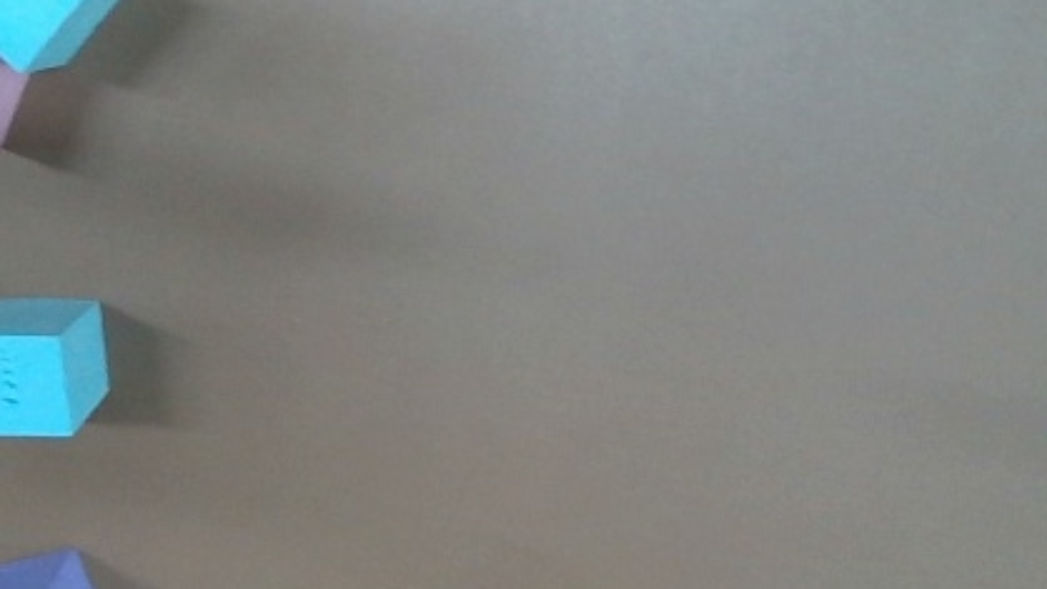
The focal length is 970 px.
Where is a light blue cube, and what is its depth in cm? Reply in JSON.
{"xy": [31, 354], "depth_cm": 51.6}
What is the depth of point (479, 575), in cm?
62.3
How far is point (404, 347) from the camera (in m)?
0.577
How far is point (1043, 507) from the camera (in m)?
0.606
